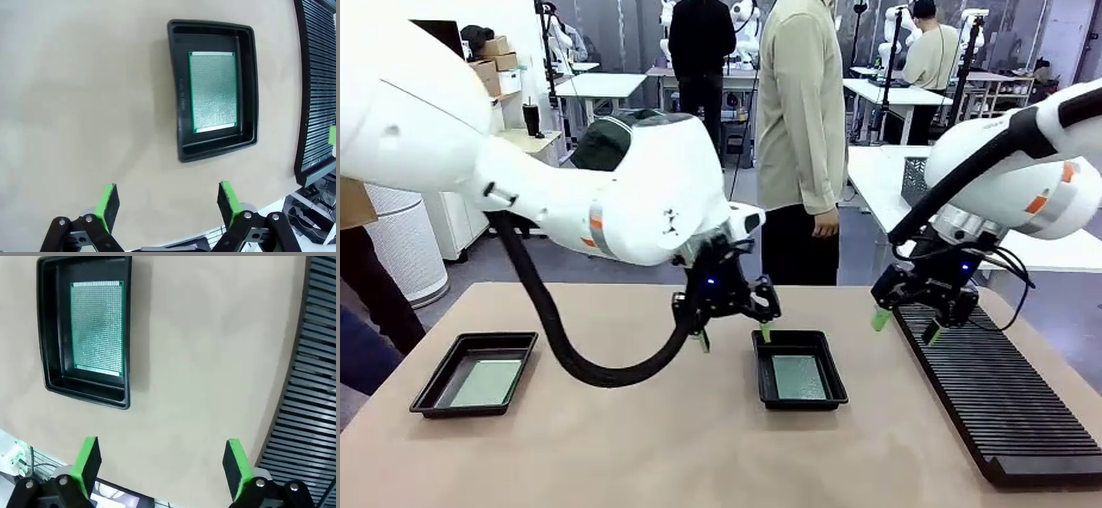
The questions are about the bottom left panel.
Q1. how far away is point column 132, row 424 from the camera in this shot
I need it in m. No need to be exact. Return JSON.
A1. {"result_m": 0.32}

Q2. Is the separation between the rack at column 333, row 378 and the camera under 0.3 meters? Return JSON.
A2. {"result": true}

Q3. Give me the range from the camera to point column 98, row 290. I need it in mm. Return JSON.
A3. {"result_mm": 258}

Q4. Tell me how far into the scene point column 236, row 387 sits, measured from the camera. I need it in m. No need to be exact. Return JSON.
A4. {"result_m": 0.25}

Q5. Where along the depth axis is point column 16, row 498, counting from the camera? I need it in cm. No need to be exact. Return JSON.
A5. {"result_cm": 7}

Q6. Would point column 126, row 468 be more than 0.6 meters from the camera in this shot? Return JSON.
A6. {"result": false}

